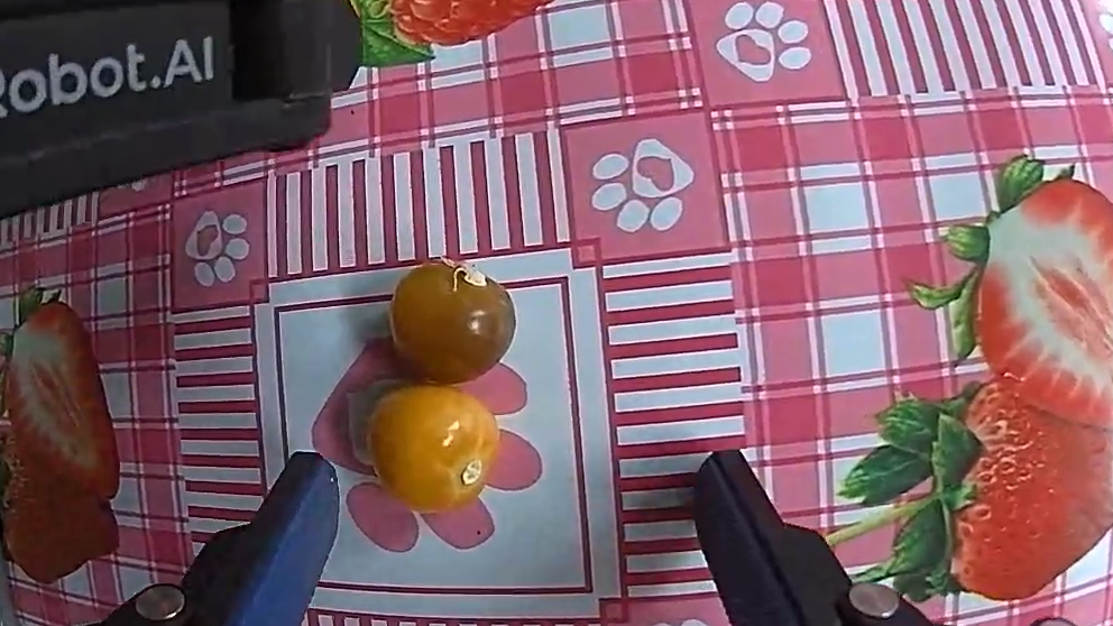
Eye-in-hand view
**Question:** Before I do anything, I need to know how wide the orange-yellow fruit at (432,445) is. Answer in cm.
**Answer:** 2.3 cm

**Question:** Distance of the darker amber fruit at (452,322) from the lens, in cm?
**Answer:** 11.9 cm

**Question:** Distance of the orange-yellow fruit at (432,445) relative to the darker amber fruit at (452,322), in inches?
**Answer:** 0.9 in

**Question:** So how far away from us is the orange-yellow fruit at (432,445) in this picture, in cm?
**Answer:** 11.7 cm

